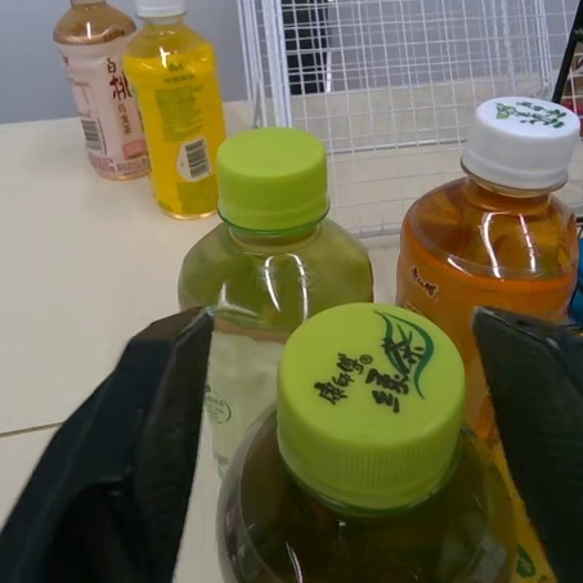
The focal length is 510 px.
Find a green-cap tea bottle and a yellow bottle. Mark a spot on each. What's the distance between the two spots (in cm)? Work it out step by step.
Green-cap tea bottle: pixel (373, 403), depth ≈ 7.2 cm
Yellow bottle: pixel (174, 89), depth ≈ 32.5 cm
Difference across the image ≈ 16.7 cm
Depth difference = 32.5 - 7.2 = 25.3 cm
Total distance = sqrt(difference across the image^2 + depth difference^2) = sqrt(16.7^2 + 25.3^2) = 30.3 cm
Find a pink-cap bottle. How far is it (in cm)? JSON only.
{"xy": [102, 75], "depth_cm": 38.1}
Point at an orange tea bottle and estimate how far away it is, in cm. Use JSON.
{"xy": [492, 242], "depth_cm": 15.2}
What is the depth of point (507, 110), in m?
0.146
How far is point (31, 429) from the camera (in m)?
0.250
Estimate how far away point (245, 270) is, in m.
0.141
